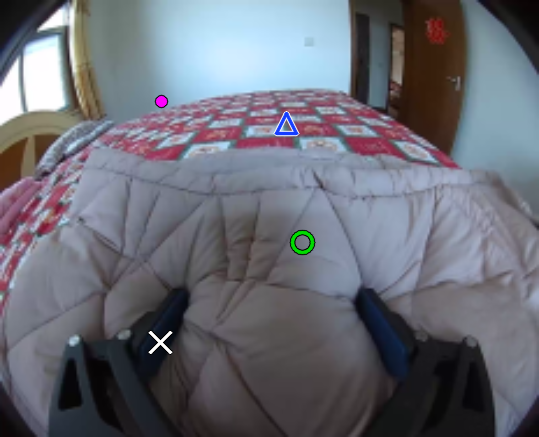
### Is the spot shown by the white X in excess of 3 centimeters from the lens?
Yes.

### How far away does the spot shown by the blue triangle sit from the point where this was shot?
Approximately 39 centimeters.

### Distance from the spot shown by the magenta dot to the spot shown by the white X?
Approximately 170 centimeters.

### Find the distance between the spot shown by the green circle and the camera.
Approximately 11 centimeters.

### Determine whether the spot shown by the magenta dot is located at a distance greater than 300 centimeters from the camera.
No.

